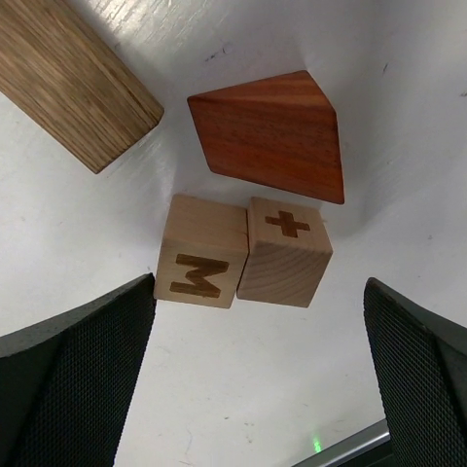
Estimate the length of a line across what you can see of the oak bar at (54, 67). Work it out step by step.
True size ≈ 3.2 cm
Endpoints: (19, 107), (91, 27)
Size in the image = √((91 − 19)² + (107 − 27)²) = 108 px
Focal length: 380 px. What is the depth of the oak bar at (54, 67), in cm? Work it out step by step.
Distance = focal length × true size / size in the image = 380 × 3.2 / 108 = 11.3 cm
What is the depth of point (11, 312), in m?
0.179
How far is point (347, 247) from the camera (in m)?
0.173
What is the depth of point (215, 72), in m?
0.125
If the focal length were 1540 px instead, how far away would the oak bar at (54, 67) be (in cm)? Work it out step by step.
Distance = focal length × true size / size in the image = 1540 × 3.2 / 108 = 45.6 cm
